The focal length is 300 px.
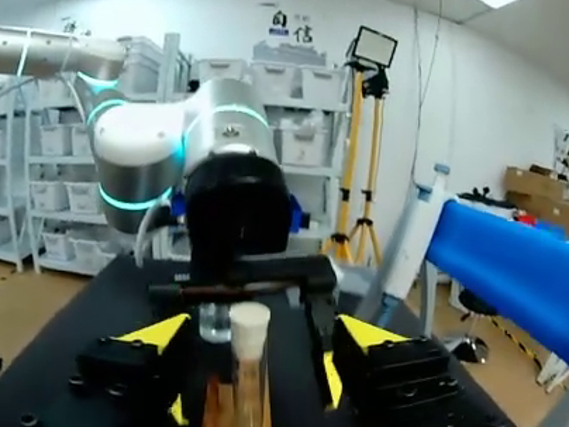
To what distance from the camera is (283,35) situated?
2130 millimetres

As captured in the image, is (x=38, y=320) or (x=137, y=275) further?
(x=38, y=320)

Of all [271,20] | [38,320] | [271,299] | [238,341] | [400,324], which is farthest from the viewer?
[271,20]

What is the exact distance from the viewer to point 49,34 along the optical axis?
368 mm

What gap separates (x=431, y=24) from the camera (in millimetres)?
2210

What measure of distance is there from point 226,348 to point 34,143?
8.245 ft

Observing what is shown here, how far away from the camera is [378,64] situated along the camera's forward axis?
1579 millimetres

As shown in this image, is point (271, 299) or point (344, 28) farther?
point (344, 28)

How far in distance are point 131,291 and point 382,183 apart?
90.15 inches

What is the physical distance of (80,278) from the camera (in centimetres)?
188.7

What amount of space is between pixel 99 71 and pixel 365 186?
2205mm

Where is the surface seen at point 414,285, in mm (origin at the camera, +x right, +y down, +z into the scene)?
(1179, 642, 2444)

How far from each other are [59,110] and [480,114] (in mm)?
4027

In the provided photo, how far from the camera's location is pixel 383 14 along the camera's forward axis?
7.086 feet

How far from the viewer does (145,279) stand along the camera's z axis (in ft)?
1.96

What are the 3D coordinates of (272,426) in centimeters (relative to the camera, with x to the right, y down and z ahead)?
(-1.0, 24.5, 27.9)

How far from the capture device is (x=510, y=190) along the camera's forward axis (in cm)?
257.7
